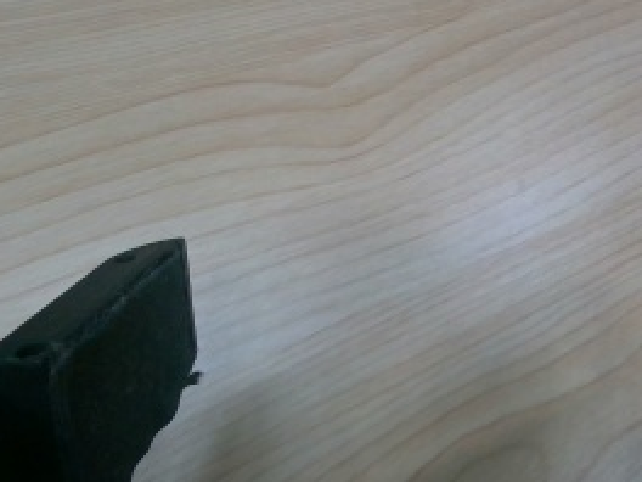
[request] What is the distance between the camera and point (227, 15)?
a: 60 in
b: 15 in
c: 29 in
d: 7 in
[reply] d
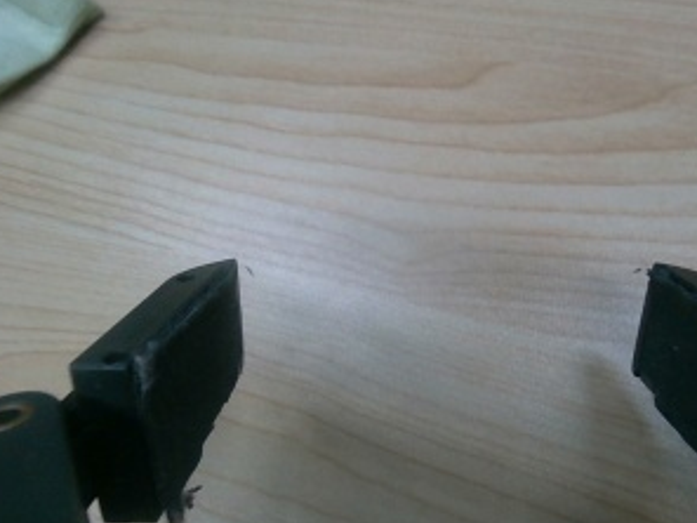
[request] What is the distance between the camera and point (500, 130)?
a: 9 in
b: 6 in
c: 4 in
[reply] b
